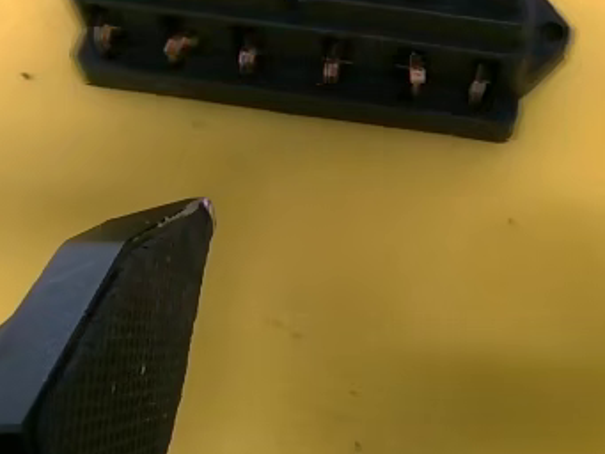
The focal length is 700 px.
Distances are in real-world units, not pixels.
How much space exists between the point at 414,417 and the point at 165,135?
7.2 cm

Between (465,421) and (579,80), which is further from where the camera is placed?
(579,80)

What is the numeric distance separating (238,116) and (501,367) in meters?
0.07

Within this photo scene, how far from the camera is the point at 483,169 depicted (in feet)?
0.43

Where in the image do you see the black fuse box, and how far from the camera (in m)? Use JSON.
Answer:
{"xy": [314, 9], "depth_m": 0.123}

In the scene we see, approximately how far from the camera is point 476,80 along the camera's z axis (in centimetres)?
12.6

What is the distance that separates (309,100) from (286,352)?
4.9cm

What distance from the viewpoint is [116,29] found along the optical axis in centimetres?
13.7

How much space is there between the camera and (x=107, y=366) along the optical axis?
71mm

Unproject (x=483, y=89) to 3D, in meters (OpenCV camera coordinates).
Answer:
(0.034, -0.025, 0.126)

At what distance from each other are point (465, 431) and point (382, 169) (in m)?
0.05

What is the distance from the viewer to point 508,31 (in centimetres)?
11.7

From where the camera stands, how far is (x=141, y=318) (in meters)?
0.08

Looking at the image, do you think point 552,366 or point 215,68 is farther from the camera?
point 215,68

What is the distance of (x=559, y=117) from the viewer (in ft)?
0.44

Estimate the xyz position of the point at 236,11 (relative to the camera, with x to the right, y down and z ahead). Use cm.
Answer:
(-1.2, -4.0, 12.8)

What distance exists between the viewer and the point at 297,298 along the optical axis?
0.12m
